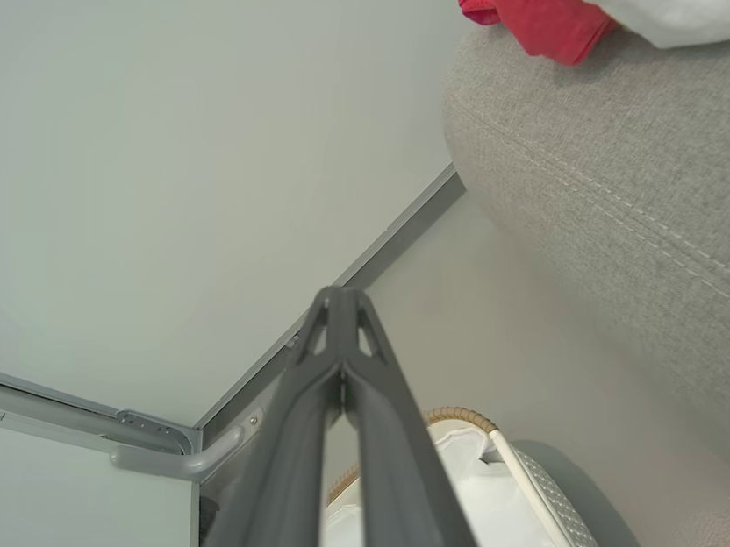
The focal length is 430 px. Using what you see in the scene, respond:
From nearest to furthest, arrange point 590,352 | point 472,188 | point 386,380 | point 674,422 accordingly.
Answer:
point 386,380 → point 472,188 → point 674,422 → point 590,352

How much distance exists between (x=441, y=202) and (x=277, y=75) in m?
0.38

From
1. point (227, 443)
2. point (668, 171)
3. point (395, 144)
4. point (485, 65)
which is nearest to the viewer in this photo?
point (668, 171)

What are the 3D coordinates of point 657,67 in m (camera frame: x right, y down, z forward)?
(0.129, -0.092, 0.195)

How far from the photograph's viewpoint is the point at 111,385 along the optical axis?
0.79 meters

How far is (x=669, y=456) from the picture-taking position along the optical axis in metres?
0.41

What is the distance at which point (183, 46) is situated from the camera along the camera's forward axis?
20.27 inches

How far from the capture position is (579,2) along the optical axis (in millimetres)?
189

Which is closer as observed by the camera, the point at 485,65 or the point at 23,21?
the point at 485,65

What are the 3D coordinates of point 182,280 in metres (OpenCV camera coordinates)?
(-0.309, 0.012, 0.706)

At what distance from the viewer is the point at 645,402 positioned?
0.45 meters

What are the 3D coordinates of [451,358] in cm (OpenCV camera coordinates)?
(12.4, 12.3, 63.9)

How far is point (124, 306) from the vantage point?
70.1cm

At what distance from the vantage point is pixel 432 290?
726mm

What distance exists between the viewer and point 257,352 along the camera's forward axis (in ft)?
2.78

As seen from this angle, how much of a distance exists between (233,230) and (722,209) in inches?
24.42

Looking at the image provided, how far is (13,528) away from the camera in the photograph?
547 millimetres

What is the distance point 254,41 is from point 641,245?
51.7 cm

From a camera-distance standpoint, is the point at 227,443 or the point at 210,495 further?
the point at 210,495

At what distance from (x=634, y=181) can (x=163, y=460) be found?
2.791 ft

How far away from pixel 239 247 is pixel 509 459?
51.3 centimetres

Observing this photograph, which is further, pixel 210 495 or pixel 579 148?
pixel 210 495

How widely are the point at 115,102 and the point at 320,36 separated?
0.928 feet
